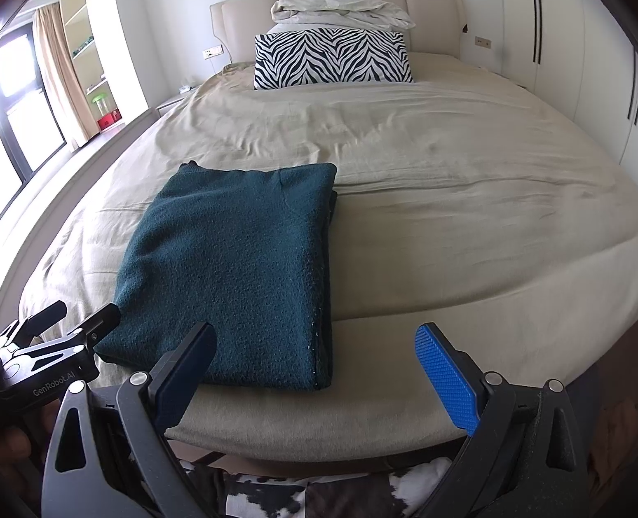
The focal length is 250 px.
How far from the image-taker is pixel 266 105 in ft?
1.941

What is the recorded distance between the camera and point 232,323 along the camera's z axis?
0.165 m

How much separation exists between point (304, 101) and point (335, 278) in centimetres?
56.9

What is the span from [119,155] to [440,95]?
185.5 cm

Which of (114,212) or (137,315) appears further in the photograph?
(114,212)

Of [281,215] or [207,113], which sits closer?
[281,215]

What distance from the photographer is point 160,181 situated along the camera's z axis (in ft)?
1.251

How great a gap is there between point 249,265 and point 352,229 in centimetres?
11.5

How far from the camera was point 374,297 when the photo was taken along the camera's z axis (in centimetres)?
20.8

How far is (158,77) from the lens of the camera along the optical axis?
1.590 meters

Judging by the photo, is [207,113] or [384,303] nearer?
[384,303]

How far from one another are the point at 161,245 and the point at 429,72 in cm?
119.9

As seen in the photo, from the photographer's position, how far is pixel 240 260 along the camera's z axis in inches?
7.71

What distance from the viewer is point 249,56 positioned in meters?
1.444

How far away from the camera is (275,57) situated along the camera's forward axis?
28.19 inches

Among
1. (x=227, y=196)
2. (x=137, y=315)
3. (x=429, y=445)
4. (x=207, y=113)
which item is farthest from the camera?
(x=207, y=113)

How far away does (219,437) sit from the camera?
0.141m

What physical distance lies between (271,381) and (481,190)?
335mm

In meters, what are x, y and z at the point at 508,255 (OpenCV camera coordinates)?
(0.202, -0.002, 0.216)

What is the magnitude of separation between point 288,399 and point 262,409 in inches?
0.80

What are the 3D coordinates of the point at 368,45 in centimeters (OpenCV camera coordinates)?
(18.7, -78.3, 67.7)

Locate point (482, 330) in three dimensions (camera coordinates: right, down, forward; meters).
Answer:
(0.136, 0.060, 0.174)

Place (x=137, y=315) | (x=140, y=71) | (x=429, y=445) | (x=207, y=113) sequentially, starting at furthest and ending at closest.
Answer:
(x=140, y=71) → (x=207, y=113) → (x=137, y=315) → (x=429, y=445)
